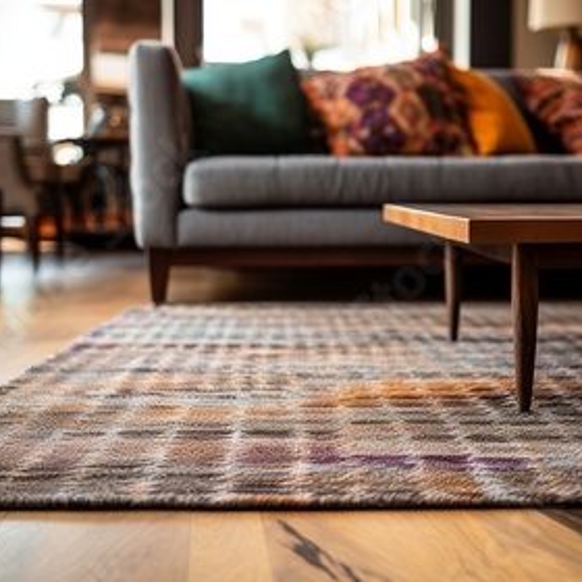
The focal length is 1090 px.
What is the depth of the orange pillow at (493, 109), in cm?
346.3
